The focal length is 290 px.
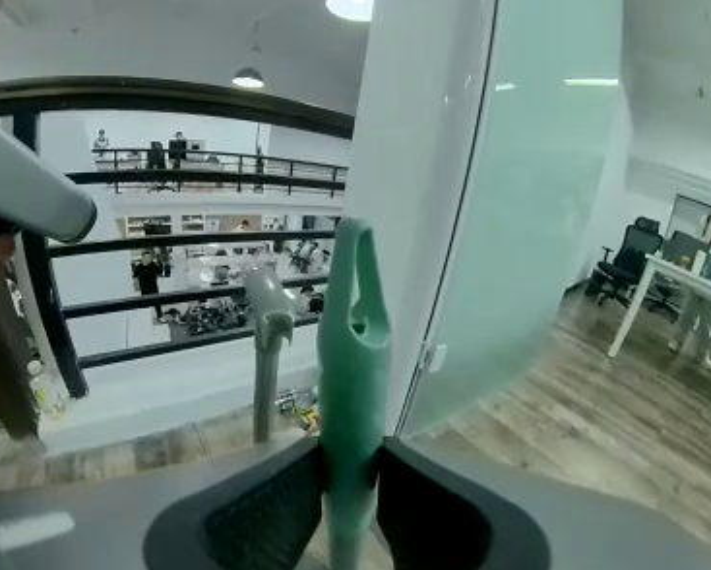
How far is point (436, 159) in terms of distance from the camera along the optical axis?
603mm

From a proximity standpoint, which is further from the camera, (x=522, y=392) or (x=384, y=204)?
(x=522, y=392)

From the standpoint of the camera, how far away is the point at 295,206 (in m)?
6.973

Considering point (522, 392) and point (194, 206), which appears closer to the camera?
point (522, 392)

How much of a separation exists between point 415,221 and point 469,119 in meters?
0.253

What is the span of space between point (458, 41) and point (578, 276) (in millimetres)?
3945

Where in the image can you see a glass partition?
(531,125)

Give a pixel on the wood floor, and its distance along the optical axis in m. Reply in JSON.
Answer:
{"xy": [587, 413], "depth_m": 1.141}

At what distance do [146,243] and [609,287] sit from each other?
477.1 centimetres

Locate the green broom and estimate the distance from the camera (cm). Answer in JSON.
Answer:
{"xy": [357, 326], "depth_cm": 9.0}

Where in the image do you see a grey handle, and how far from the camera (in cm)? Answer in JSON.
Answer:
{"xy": [260, 334], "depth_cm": 20.0}

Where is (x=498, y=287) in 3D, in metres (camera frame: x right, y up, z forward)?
(0.432, -0.007, 0.833)

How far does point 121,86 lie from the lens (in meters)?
0.505

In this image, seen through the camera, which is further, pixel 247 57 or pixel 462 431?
pixel 247 57

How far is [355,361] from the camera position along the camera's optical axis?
0.087 m

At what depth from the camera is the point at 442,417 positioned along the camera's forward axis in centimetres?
100.4

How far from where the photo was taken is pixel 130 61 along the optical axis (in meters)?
3.201

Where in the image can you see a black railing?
(200,173)

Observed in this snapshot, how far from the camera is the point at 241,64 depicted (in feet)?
13.572

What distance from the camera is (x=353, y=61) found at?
184.79 inches

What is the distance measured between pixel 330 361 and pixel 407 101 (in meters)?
0.730

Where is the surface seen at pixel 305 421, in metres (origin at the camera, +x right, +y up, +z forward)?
(-0.173, -0.468, 0.938)
